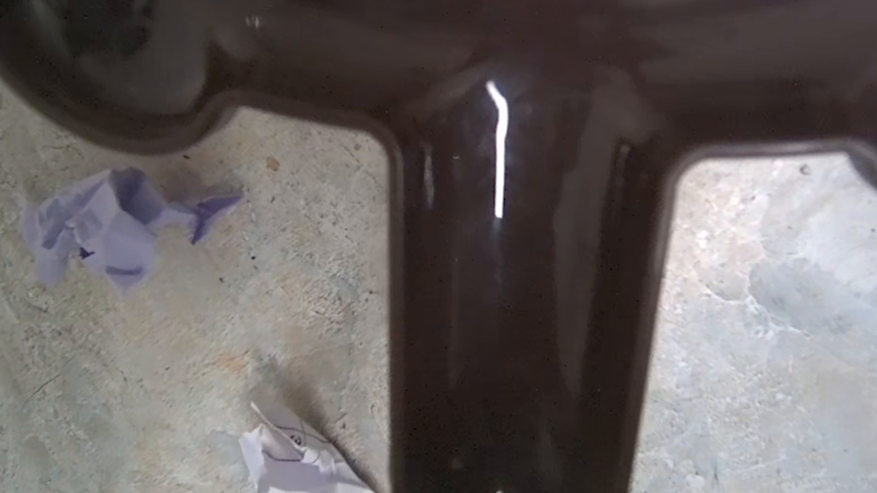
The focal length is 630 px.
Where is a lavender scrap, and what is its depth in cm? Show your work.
Location: (110, 224)
Edge pixels: (112, 170), (151, 271)
Apparent size = √((151 − 112)² + (271 − 170)²) = 108 px
Actual size ≈ 2.5 cm
Distance = focal length × actual size / apparent size = 630 × 2.5 / 108 = 14.6 cm
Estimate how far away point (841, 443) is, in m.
0.16
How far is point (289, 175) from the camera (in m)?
0.16
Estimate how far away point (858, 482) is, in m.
0.17
